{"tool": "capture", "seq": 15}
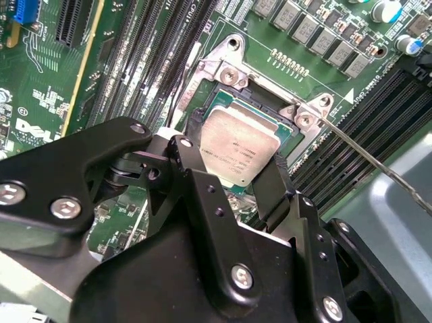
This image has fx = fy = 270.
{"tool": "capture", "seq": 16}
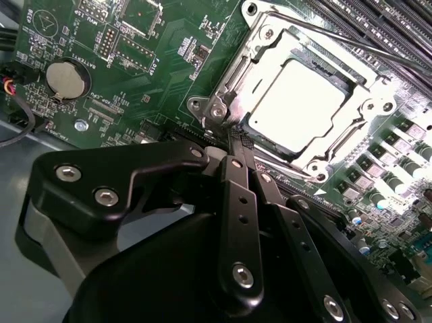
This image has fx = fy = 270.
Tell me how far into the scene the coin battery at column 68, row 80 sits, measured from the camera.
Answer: Around 14.0 cm.
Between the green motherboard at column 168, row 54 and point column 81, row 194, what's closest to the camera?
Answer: Point column 81, row 194.
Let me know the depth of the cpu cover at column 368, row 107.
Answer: Around 14.8 cm.
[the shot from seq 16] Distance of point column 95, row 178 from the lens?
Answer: Around 7.7 cm.
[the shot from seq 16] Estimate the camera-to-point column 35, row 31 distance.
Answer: Around 13.5 cm.
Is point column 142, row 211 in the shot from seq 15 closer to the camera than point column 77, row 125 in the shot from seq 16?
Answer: No.
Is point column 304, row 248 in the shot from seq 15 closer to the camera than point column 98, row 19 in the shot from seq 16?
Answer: Yes.
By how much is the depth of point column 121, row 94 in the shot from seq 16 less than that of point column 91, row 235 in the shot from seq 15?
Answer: 5.4 cm.
